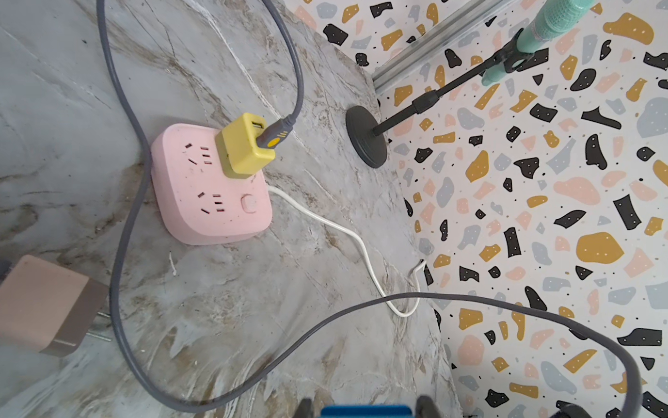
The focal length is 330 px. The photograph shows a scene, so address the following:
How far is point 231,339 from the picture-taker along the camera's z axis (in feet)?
0.950

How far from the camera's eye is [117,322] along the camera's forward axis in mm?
219

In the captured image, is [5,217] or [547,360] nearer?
[5,217]

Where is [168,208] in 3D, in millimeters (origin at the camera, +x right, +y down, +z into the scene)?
(-128, 1, 270)

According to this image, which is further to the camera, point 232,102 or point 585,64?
point 585,64

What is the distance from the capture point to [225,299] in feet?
0.981

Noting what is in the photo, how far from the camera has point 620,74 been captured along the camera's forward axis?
51.9cm

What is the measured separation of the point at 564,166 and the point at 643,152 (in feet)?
0.355

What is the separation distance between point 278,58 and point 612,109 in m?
0.549

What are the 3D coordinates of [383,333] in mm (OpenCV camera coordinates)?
(74, 172, 465)

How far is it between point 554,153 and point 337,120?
1.298 ft

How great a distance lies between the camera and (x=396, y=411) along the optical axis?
0.080 meters

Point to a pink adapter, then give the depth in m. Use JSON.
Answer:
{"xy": [38, 302], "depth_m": 0.189}

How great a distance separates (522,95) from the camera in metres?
0.607

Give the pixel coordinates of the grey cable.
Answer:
[126,236]

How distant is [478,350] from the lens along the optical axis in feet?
2.009

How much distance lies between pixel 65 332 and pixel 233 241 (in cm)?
14.1

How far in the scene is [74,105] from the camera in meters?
0.267
